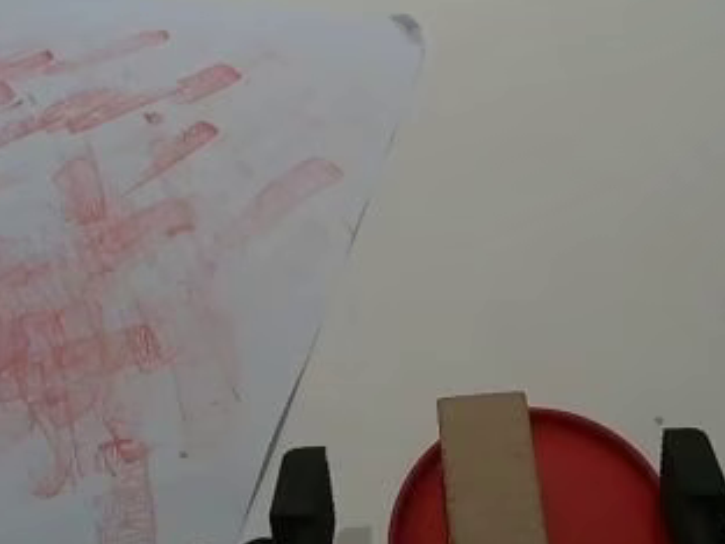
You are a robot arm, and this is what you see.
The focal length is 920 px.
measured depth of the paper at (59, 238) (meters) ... 0.271
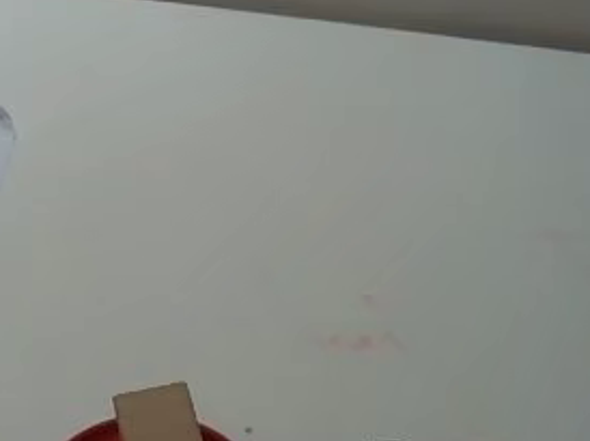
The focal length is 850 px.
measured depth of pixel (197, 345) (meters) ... 0.261
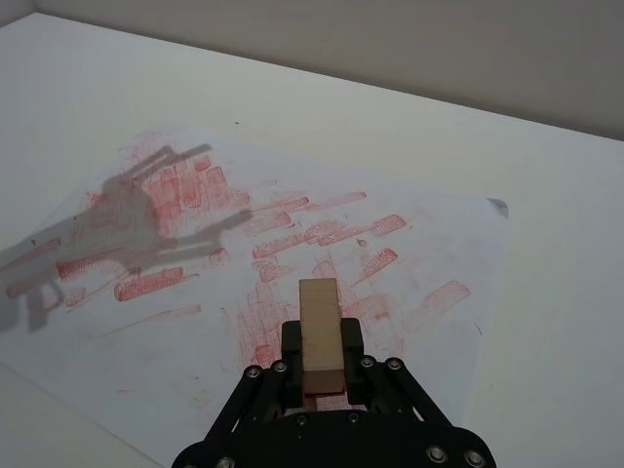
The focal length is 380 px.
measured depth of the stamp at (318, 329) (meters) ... 0.163
